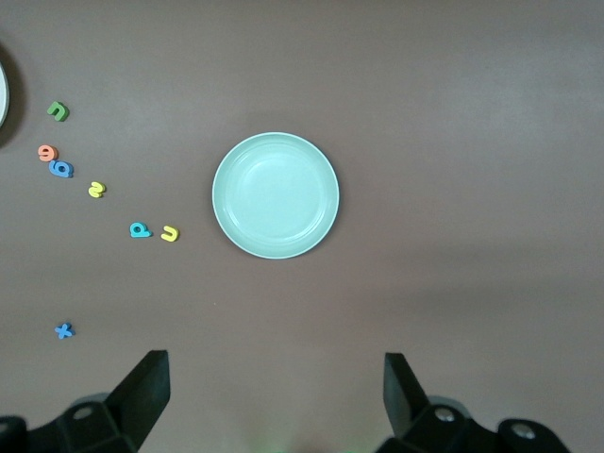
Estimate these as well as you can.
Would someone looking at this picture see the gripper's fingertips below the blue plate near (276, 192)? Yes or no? Yes
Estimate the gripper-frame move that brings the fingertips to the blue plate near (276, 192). Left by 31 millimeters; up by 66 millimeters; forward by 436 millimeters
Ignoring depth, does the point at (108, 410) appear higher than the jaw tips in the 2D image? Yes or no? No
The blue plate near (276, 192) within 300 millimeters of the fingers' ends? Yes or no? No
